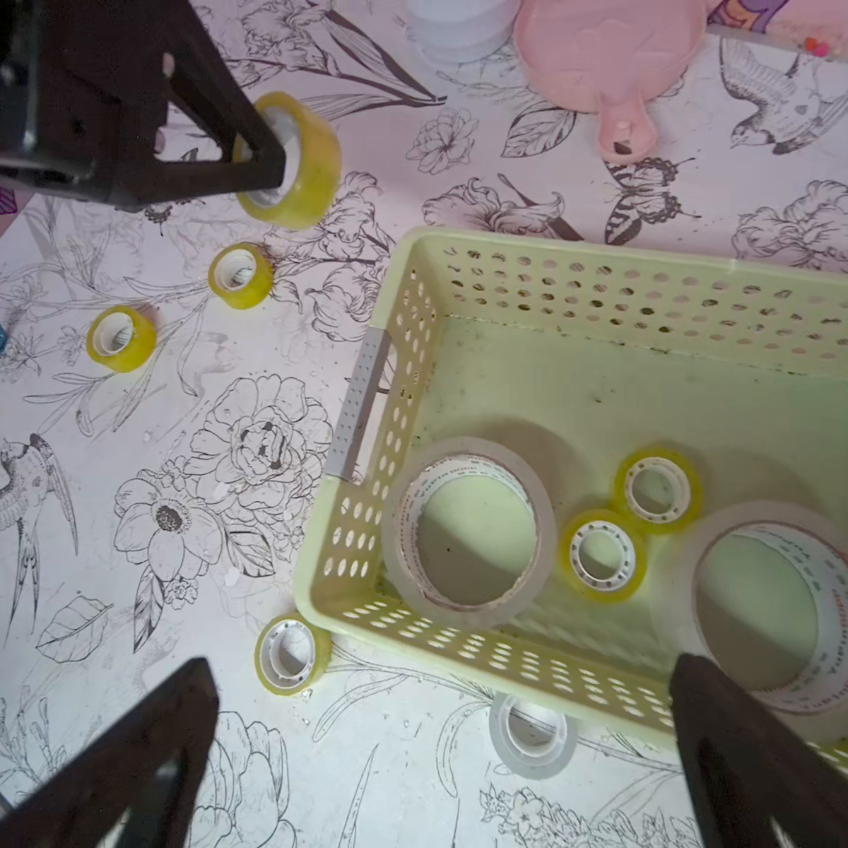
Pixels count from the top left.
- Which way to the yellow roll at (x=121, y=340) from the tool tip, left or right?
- Left, that's it.
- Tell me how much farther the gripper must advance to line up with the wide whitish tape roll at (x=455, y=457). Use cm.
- The wide whitish tape roll at (x=455, y=457): 17.4 centimeters.
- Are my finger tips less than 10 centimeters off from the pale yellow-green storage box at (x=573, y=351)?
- no
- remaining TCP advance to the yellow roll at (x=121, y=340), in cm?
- 31.9 centimeters in the pointing direction.
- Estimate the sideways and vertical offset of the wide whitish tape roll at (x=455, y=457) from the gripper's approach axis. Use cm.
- Shift 0.4 centimeters to the right and 5.5 centimeters down.
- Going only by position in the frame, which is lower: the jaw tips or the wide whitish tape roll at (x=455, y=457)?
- In the frame, the jaw tips appear lower than the wide whitish tape roll at (x=455, y=457).
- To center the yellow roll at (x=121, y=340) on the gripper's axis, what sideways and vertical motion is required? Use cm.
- Aligning the claw with the yellow roll at (x=121, y=340) in the gripper's own frame takes 27.4 centimeters to the left and 3.7 centimeters down.
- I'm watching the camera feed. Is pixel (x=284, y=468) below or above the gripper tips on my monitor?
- In the picture, pixel (x=284, y=468) is above the gripper tips.
